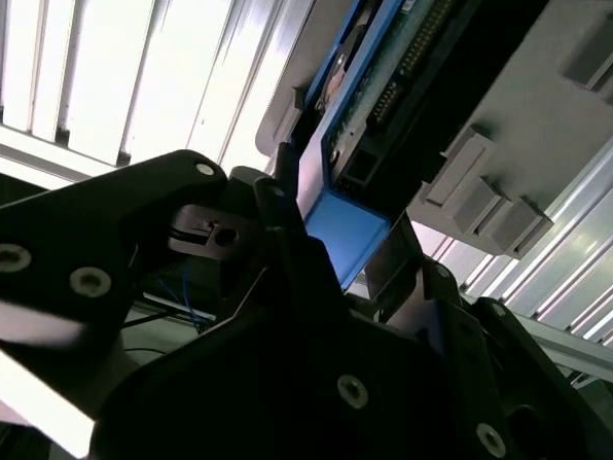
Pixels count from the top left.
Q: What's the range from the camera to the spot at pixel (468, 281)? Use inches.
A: I'd estimate 13 in.
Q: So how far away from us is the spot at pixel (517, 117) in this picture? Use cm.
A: The spot at pixel (517, 117) sits about 25 cm away.
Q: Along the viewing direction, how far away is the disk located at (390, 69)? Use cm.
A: Around 11 cm.
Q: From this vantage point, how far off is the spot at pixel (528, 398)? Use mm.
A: Somewhere near 95 mm.
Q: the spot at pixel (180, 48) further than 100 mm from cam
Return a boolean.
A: true
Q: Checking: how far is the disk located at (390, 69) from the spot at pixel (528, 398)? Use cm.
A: About 9 cm.
